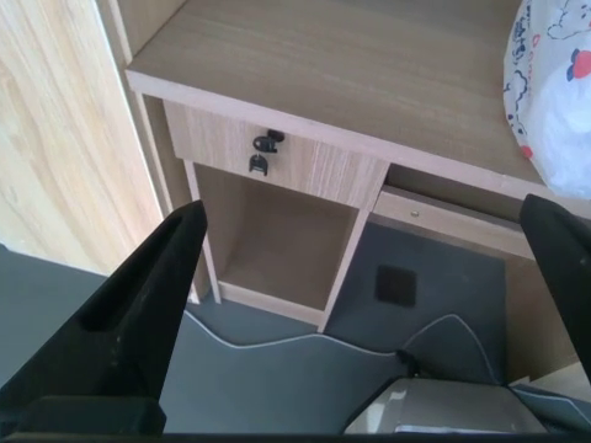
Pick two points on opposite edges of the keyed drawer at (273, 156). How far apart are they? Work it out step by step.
Physical size ≈ 28.8 cm
Endpoints: (170, 128), (380, 186)
Size in pixels = √((380 - 170)² + (186 - 128)²) = 218 px
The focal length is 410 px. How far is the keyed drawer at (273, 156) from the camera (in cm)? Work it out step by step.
Distance = focal length · physical size / size in pixels = 410 · 28.8 / 218 = 54.2 cm
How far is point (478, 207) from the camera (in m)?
0.547
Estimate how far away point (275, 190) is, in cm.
111.6
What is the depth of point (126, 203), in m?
0.697
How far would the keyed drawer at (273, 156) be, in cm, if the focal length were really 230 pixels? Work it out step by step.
Distance = focal length · physical size / size in pixels = 230 · 28.8 / 218 = 30.4 cm
